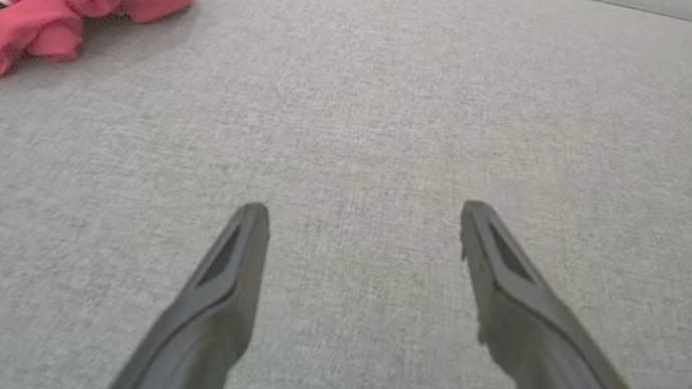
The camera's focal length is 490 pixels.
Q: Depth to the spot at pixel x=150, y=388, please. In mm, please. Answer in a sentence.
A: Along the camera's viewing axis, the spot at pixel x=150, y=388 is 65 millimeters out.
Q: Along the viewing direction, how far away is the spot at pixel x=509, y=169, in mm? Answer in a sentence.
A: The spot at pixel x=509, y=169 appears at a camera distance of 204 millimeters.
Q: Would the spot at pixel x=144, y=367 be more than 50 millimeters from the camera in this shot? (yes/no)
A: yes
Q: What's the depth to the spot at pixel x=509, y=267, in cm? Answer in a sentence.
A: In this image, the depth of the spot at pixel x=509, y=267 is roughly 8.8 centimeters.
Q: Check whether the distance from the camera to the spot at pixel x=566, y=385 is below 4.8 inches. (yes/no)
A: yes
